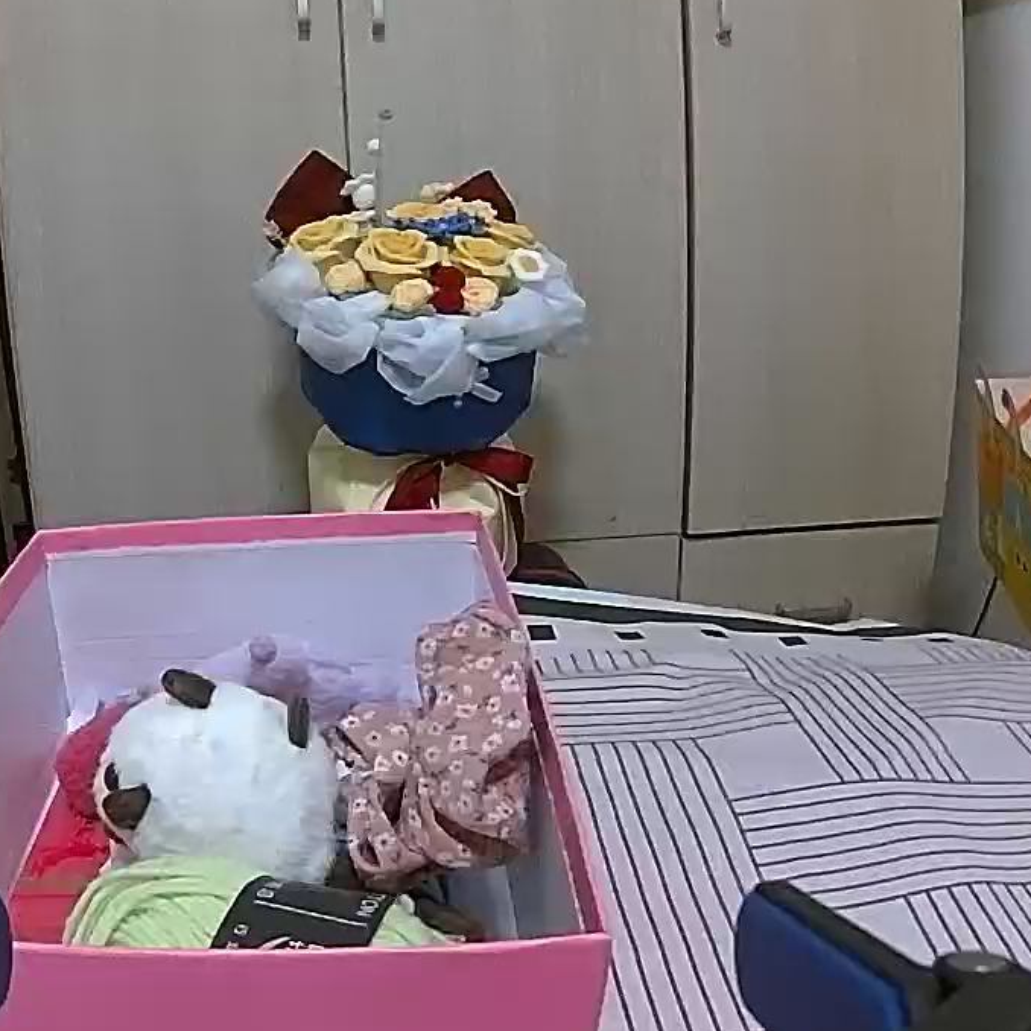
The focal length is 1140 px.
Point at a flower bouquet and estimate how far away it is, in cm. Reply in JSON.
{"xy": [420, 309], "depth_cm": 85.8}
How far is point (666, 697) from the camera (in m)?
0.580
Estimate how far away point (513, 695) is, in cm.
34.0
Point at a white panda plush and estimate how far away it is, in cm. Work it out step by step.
Location: (209, 768)
Endpoints: (104, 756), (336, 789)
Size in pixels = sqrt((336 - 104)^2 + (789 - 756)^2) = 234 px
Real size: about 7.7 cm
Distance from the camera = focal length * real size / size in pixels = 1140 * 7.7 / 234 = 37.5 cm
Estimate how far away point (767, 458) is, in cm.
121.3
